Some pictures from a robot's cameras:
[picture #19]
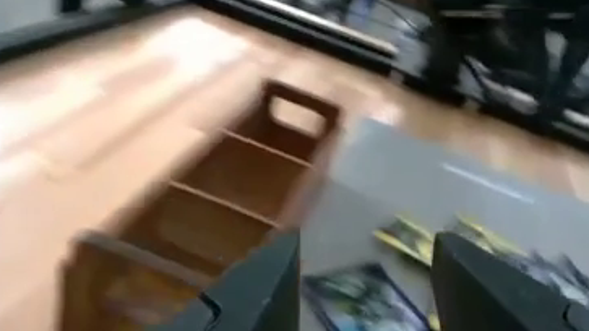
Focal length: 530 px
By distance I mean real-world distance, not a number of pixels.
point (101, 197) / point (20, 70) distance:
18 centimeters
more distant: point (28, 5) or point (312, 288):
point (28, 5)
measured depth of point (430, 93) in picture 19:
68 centimeters
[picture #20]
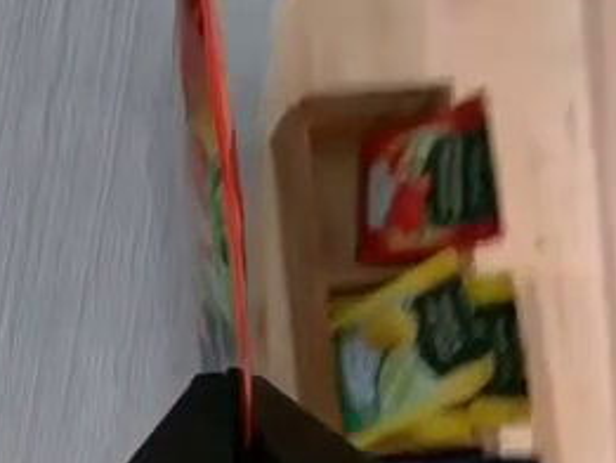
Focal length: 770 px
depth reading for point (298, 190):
37 centimeters
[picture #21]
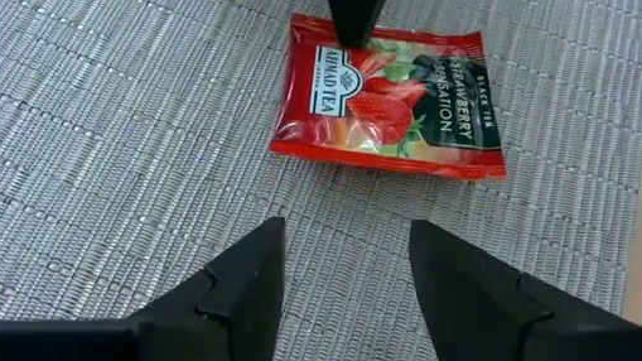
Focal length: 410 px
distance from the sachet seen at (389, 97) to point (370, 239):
5 centimeters
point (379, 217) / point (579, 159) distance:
9 centimeters
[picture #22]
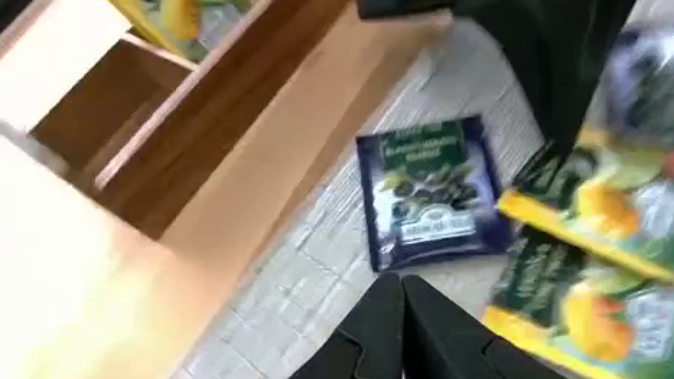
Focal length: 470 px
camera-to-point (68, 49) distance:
38 centimeters
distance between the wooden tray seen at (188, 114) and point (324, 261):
11 centimeters
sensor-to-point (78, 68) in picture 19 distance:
48 centimeters
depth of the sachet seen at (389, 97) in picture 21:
14 centimeters
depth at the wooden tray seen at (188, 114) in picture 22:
25 centimeters
